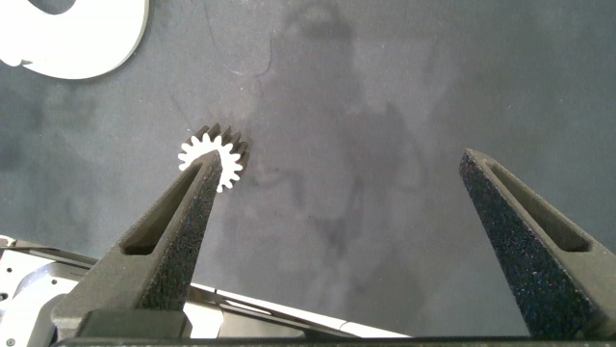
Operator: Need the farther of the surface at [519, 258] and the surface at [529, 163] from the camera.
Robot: surface at [529, 163]
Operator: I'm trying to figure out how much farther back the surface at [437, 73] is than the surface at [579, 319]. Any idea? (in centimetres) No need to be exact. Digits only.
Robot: 18
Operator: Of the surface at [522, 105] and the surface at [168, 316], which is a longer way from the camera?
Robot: surface at [522, 105]
